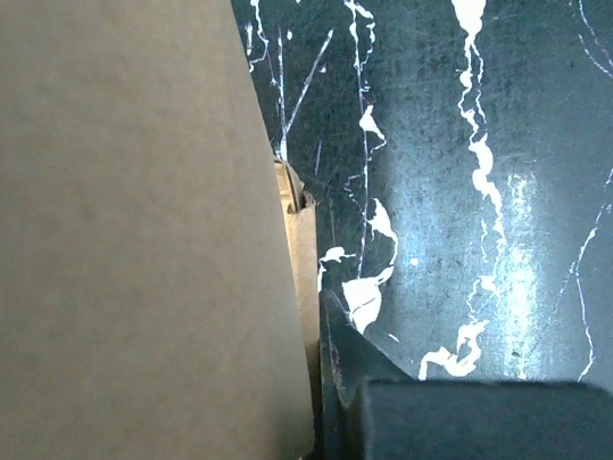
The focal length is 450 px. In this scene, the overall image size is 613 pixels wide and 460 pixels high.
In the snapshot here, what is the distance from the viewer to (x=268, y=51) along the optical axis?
5.84 inches

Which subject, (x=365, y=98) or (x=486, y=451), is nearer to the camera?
(x=486, y=451)

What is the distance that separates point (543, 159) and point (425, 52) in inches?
2.15

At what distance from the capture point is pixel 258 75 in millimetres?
149

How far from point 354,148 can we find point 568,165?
0.245 ft

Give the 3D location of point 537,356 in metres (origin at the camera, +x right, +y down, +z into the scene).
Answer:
(0.087, 0.048, 0.163)

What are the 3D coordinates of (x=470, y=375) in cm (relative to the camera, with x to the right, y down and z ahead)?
(6.2, 5.5, 16.5)

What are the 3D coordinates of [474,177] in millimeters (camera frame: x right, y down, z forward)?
(58, -18, 153)

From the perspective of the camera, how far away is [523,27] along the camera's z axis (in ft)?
0.476

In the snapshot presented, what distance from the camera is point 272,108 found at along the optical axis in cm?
15.1

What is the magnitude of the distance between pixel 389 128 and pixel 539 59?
54 millimetres

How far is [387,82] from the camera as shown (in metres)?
0.149

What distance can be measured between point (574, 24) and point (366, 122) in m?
0.075

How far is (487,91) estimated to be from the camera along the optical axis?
0.487 ft

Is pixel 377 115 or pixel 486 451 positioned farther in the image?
pixel 377 115

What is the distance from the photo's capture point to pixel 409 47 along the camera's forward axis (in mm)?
147

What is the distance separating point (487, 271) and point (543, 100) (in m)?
0.061

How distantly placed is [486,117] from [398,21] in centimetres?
4.3

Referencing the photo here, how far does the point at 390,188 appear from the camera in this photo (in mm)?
154

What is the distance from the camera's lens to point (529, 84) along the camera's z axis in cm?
14.8
